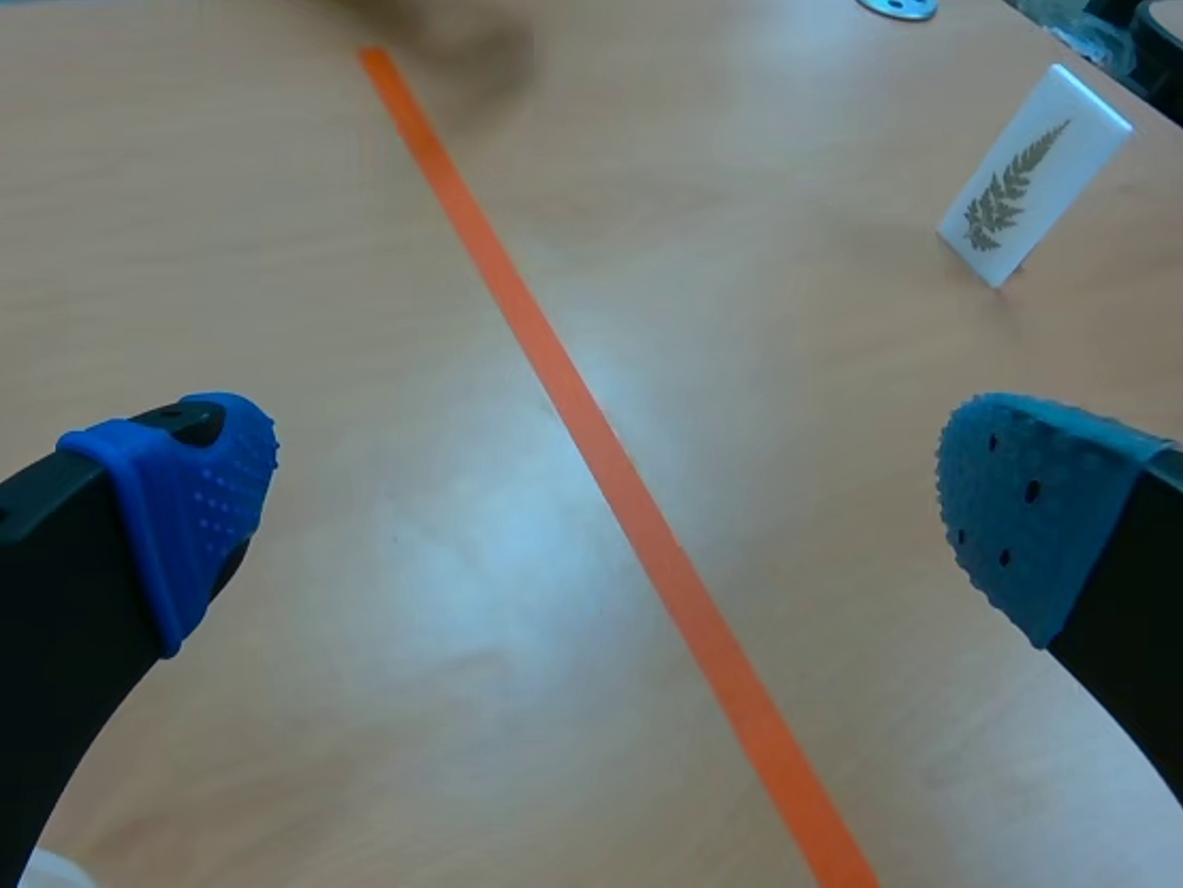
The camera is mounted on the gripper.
> Find the true width of the fern card at (1034,173).
1: 8.4 cm 2: 5.4 cm 3: 12.9 cm 4: 3.5 cm
2: 5.4 cm
